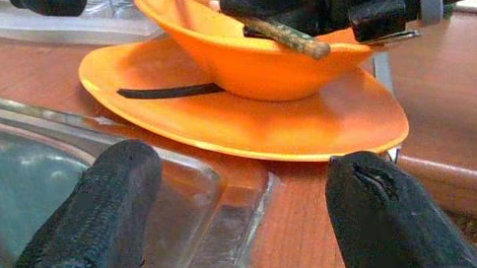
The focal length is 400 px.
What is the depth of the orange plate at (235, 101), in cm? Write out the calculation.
Real size ≈ 21.9 cm
Edges: (79, 77), (408, 129)
Apparent size = √((408 − 79)² + (129 − 77)²) = 333 px
Depth = focal length × real size / apparent size = 400 × 21.9 / 333 = 26.3 cm
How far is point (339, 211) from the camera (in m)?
0.095
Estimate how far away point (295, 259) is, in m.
0.174
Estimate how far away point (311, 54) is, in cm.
19.9
